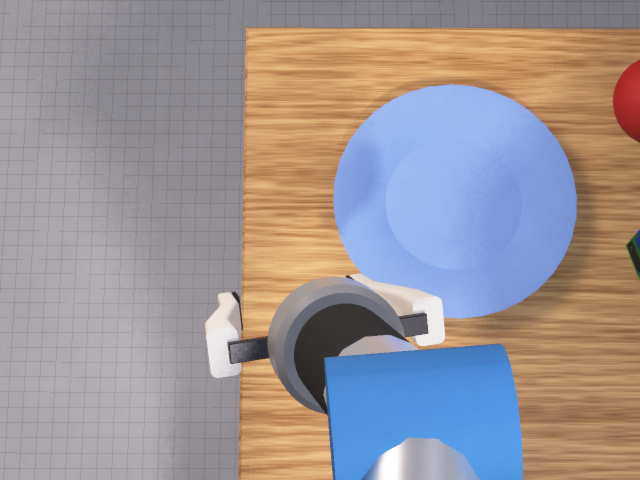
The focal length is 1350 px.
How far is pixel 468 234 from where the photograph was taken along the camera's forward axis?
0.983 m

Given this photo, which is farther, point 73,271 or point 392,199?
point 73,271

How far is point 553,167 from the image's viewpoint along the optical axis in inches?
38.84

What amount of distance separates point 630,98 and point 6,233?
0.944 meters

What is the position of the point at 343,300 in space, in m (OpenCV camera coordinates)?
(0.012, 0.032, 0.709)

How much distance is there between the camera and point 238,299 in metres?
0.828

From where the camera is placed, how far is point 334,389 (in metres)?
0.544

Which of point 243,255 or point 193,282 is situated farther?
point 193,282

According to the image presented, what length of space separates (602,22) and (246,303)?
937 millimetres

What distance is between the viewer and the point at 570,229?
97.3 cm

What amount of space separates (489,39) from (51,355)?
81.3cm

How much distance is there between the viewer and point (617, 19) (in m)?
1.747

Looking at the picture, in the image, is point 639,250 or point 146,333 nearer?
point 639,250

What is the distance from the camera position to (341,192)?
3.216ft

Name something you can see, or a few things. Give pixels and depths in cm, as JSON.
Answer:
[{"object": "plate", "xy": [456, 198], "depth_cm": 99.0}]

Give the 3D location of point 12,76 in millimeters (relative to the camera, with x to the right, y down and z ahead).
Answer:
(-393, -209, 1727)

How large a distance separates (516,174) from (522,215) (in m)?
0.031

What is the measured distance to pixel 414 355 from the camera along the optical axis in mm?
560
